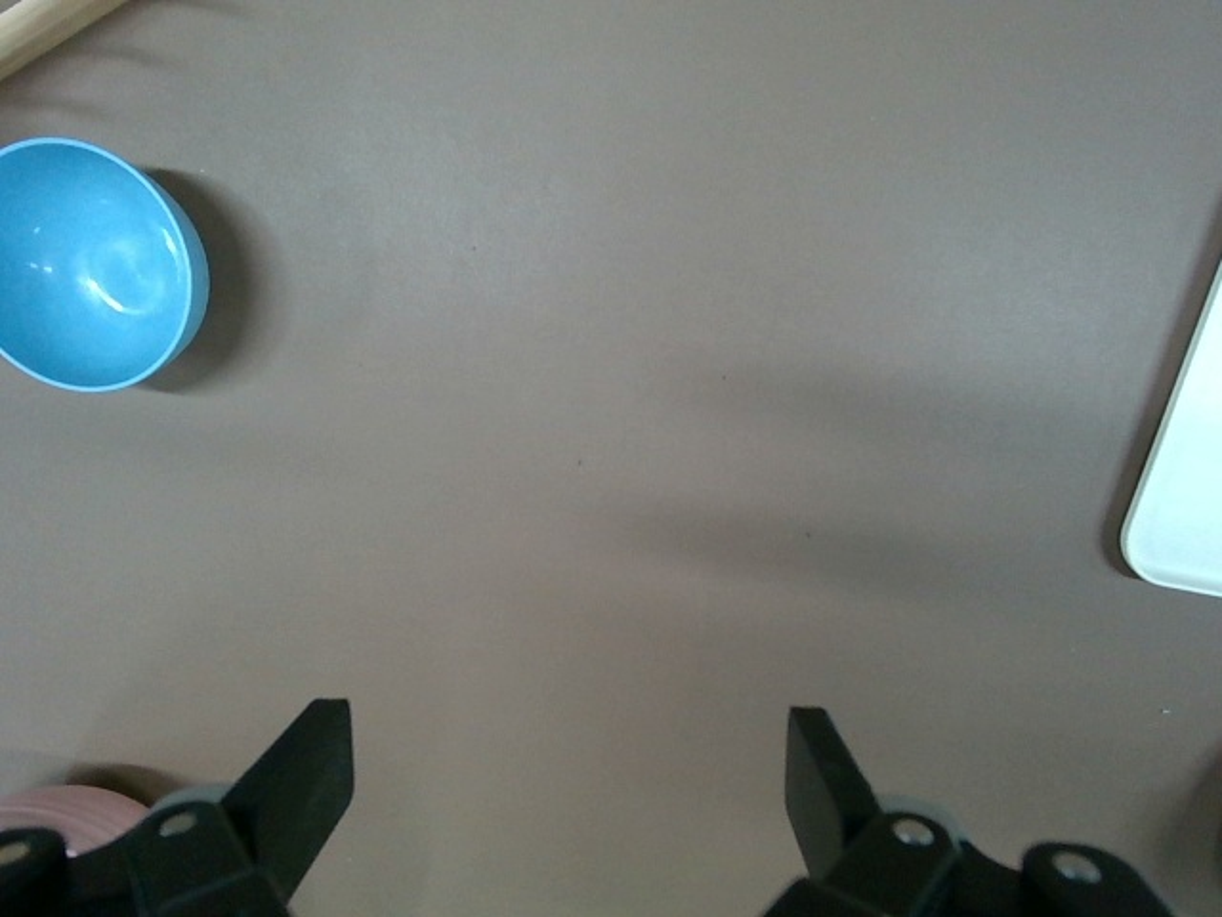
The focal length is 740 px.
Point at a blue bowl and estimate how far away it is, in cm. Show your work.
Position in the image: (86, 262)
Edge pixels: (105, 151), (105, 390)
Apparent span = 390 - 151 = 239 px
Actual span ≈ 13.1 cm
Distance = focal length × actual span / apparent span = 740 × 13.1 / 239 = 40.6 cm
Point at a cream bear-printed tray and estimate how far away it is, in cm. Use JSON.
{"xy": [1182, 499], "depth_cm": 47.0}
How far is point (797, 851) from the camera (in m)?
0.540
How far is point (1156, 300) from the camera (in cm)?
44.7
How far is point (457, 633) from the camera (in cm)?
50.6
